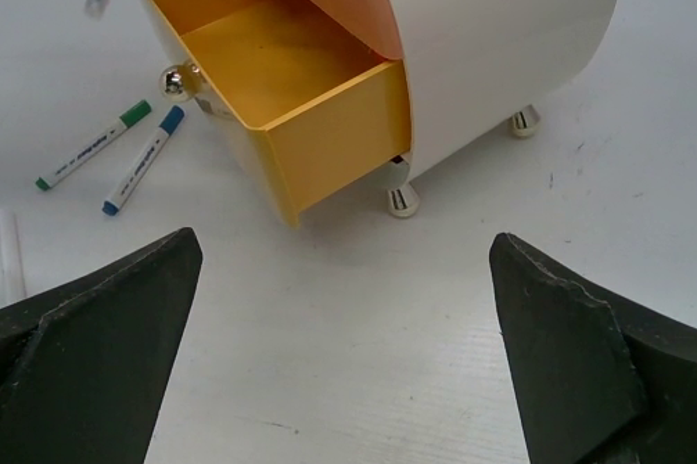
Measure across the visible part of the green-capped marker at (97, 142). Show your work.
Real span ≈ 12.2 cm
Endpoints: (39, 188), (147, 104)
Span in the image = sqrt((147 - 39)^2 + (188 - 104)^2) = 137 px
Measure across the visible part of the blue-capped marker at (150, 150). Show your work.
Real span ≈ 12.1 cm
Endpoints: (106, 214), (180, 108)
Span in the image = sqrt((180 - 106)^2 + (214 - 108)^2) = 129 px
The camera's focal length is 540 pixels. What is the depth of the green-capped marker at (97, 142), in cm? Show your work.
Distance from the camera = focal length * real span / span in the image = 540 * 12.2 / 137 = 48.1 cm
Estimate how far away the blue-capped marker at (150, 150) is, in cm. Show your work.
Distance from the camera = focal length * real span / span in the image = 540 * 12.1 / 129 = 50.7 cm
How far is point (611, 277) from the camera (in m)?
0.368
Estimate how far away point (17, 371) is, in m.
0.071
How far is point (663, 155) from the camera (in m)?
0.424
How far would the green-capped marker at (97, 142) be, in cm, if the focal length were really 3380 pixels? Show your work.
Distance from the camera = focal length * real span / span in the image = 3380 * 12.2 / 137 = 301.0 cm
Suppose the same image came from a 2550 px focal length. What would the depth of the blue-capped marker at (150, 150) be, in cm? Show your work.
Distance from the camera = focal length * real span / span in the image = 2550 * 12.1 / 129 = 239.2 cm
